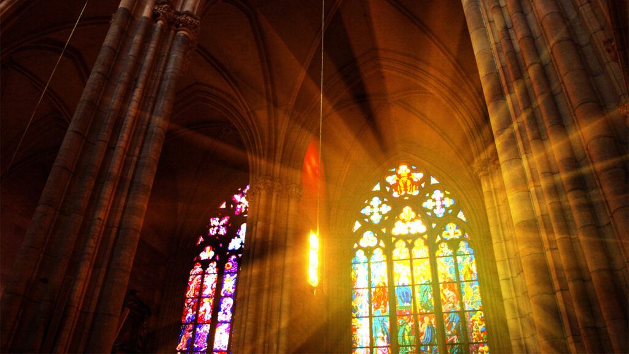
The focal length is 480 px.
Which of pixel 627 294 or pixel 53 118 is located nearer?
pixel 627 294

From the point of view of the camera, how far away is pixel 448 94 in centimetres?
1344

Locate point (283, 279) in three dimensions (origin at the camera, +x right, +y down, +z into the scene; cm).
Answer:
(-75, 248, 1169)

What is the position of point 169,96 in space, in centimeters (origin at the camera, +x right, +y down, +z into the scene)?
(-221, -122, 732)

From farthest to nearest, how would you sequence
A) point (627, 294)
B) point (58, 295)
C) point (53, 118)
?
point (53, 118) → point (58, 295) → point (627, 294)

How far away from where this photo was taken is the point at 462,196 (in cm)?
1545

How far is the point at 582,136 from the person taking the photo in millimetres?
4488

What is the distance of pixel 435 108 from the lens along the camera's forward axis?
49.8 ft

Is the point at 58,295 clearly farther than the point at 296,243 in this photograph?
No

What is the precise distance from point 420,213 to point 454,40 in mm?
5741

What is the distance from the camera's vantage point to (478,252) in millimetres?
14344

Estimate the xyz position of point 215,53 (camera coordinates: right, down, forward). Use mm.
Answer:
(-2758, -3424, 13375)

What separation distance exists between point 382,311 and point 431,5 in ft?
28.5

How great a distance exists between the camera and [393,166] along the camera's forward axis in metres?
17.0

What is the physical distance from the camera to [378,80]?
1466 centimetres

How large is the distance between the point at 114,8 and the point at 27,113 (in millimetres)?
4717

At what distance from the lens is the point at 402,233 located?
15.6 meters

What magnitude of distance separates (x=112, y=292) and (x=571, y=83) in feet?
18.0

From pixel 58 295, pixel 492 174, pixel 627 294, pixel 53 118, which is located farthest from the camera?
pixel 53 118

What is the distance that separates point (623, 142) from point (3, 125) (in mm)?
15186

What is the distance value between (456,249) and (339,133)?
523 centimetres

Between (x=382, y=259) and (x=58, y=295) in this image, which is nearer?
(x=58, y=295)

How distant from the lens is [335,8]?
12.5 meters
